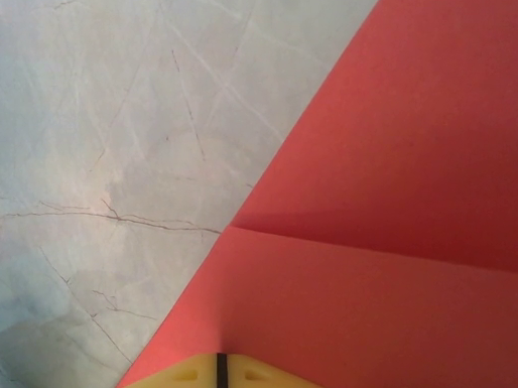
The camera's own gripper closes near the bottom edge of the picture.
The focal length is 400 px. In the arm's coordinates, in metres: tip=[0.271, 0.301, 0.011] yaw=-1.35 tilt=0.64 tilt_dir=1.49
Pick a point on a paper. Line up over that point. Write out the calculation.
Paper: pixel (403, 286)
Spot straight below the gripper: (226, 372)
Error right in the image: about 0.036 m
Error up in the image: about 0.032 m
Image right, in the arm's axes = (cos(yaw), sin(yaw)) = (cos(-1.35), sin(-1.35)) = (0.219, -0.976)
Image up, in the arm's axes = (-sin(yaw), cos(yaw)) = (0.976, 0.219)
Move = error right * image right + error up * image up = 0.036 * (0.219, -0.976) + 0.032 * (0.976, 0.219) = (0.039, -0.028) m
Goal = tip + move = (0.271, 0.301) + (0.039, -0.028) = (0.310, 0.273) m
Length of the move = sqrt(0.039^2 + (-0.028)^2) = 0.048 m
Lined up before moving (within 0.02 m)? 0.048 >= 0.02, so no
